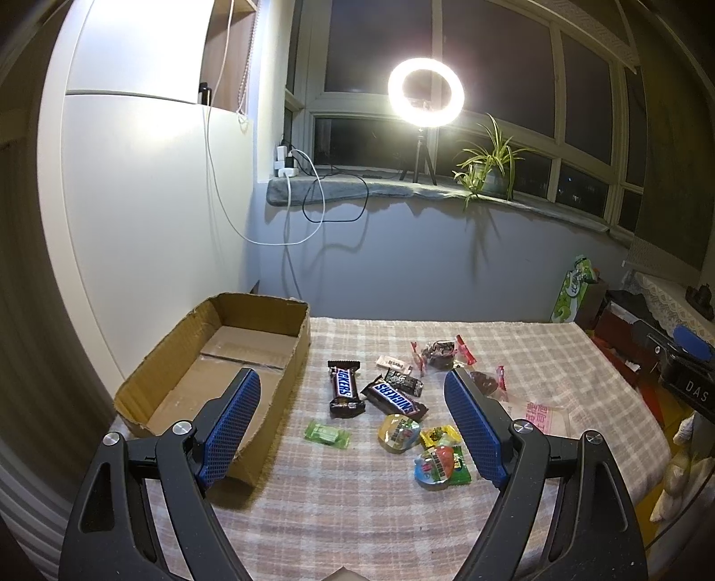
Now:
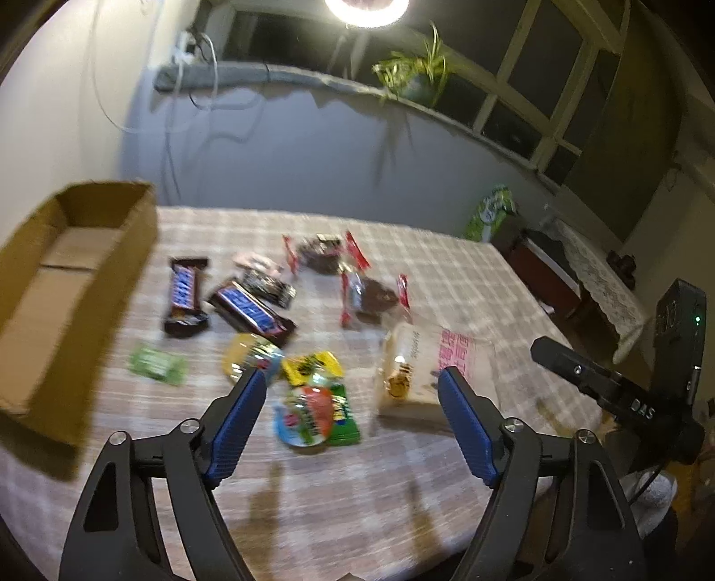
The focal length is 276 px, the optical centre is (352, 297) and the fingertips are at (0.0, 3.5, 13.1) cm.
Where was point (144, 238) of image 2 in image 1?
[305, 344]
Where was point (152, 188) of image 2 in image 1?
[307, 304]
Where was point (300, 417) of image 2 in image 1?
[432, 465]
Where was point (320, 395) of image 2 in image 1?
[445, 450]
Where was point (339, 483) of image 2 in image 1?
[454, 509]
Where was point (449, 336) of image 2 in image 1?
[532, 407]
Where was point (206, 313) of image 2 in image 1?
[361, 401]
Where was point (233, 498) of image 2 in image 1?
[382, 519]
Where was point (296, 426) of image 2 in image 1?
[429, 471]
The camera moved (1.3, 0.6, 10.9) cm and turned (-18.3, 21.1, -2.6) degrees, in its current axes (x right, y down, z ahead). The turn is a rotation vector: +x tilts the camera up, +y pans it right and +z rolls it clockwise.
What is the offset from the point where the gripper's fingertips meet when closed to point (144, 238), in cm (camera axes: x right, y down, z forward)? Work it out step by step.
In image 1: (305, 344)
Lens distortion: too large to triangulate
Depth by eye ≈ 20.9 cm
Right of the camera ≈ -20.5 cm
Down from the camera ≈ -5.8 cm
From the fingertips = (right, down, depth) - fingertips = (-20.5, -5.8, 20.9) - (0.0, 3.5, 13.1) = (-20.5, -9.3, 7.8) cm
Would closing now pinch that exact spot? no
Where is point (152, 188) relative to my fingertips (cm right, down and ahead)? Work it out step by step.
In image 1: (307, 304)
Lens distortion: too large to triangulate
Depth by eye ≈ 21.0 cm
Right of the camera ≈ -20.5 cm
Down from the camera ≈ -11.1 cm
From the fingertips = (right, down, depth) - fingertips = (-20.5, -11.1, 21.0) - (0.0, 3.5, 13.1) = (-20.5, -14.6, 7.9) cm
Would closing now pinch that exact spot? no
